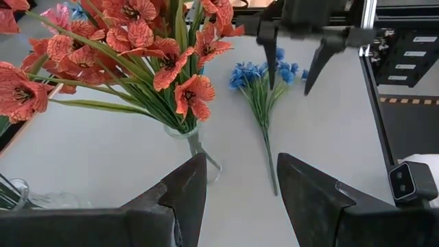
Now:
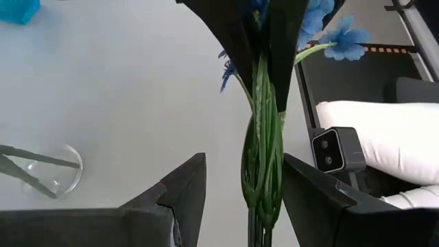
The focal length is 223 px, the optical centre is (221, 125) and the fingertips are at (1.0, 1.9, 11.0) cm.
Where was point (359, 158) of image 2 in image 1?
[430, 187]
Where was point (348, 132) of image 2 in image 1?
[420, 167]
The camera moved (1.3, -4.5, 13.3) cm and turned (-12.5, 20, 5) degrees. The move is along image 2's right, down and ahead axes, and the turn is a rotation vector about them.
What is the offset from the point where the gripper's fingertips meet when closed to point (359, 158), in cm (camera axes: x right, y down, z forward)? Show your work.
In image 1: (430, 187)
Lens distortion: small
Corrected for the turn = (430, 187) rotated by (12.5, -20, -5) degrees = (315, 118)
Shift in x = 315 − 359 = -44 px
Pixels from centre = 315 − 221 = 94 px
Depth = (focal length × move right − pixels from centre × move ahead) ÷ shift = (223 × 1.3 − 94 × 13.3) ÷ (-44) = (289.9 − 1250.2) ÷ (-44) = -960.3 ÷ (-44) = 21.8 cm
Right of the camera = (x − centre x) × depth ÷ focal length = (359 − 221) × 21.8 ÷ 223 = 13.5 cm
Down from the camera = (y − centre y) × depth ÷ focal length = (158 − 125) × 21.8 ÷ 223 = 3.2 cm
From the fingertips = (right, down, depth) − fingertips = (13.5, 3.2, 21.8) − (1.0, 1.9, 11.0) = (12.5, 1.3, 10.8) cm
Would closing now pinch that exact spot? no
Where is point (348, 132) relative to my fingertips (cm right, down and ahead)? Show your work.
In image 1: (420, 167)
Lens distortion: small
Corrected for the turn = (420, 167) rotated by (12.5, -20, -5) degrees = (309, 103)
Shift in x = 309 − 348 = -39 px
Pixels from centre = 309 − 221 = 88 px
Depth = (focal length × move right − pixels from centre × move ahead) ÷ shift = (223 × 1.3 − 88 × 13.3) ÷ (-39) = (289.9 − 1170.4) ÷ (-39) = -880.5 ÷ (-39) = 22.6 cm
Right of the camera = (x − centre x) × depth ÷ focal length = (348 − 221) × 22.6 ÷ 223 = 12.9 cm
Down from the camera = (y − centre y) × depth ÷ focal length = (132 − 125) × 22.6 ÷ 223 = 0.7 cm
From the fingertips = (right, down, depth) − fingertips = (12.9, 0.7, 22.6) − (1.0, 1.9, 11.0) = (11.9, -1.2, 11.6) cm
Would closing now pinch that exact spot? no
